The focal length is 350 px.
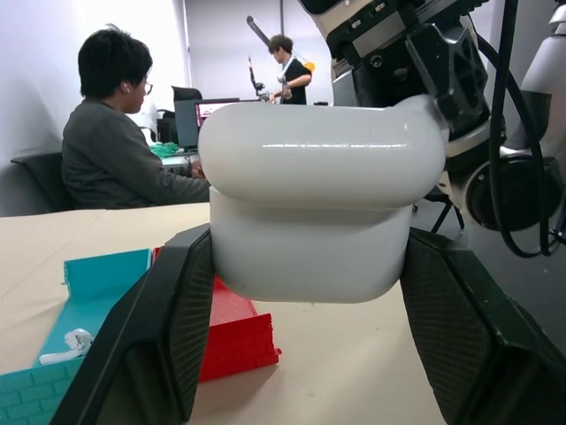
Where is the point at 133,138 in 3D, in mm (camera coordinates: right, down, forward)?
(-423, -218, 1006)

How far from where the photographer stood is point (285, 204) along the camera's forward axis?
77mm

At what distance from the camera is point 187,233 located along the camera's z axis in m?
0.091

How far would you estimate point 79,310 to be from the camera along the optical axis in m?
0.405

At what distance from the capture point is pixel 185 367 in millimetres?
68

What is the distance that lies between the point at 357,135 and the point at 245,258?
40mm

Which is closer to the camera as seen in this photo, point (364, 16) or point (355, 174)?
point (355, 174)

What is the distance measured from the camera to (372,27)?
15.9cm

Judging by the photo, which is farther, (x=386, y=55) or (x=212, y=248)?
(x=386, y=55)

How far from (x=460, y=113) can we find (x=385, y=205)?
9.2 cm

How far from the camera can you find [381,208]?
79 mm

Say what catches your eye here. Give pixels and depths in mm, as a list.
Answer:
- case (323,204): 76 mm
- small white earbud (78,343): 302 mm

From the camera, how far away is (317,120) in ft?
0.248

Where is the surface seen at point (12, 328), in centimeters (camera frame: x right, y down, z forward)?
(-28.9, 12.5, 37.3)

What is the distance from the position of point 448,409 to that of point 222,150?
0.071 metres

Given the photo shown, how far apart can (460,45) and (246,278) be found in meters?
0.132

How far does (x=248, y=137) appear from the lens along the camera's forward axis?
7.3cm

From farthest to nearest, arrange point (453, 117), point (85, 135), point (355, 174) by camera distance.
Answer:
point (85, 135), point (453, 117), point (355, 174)
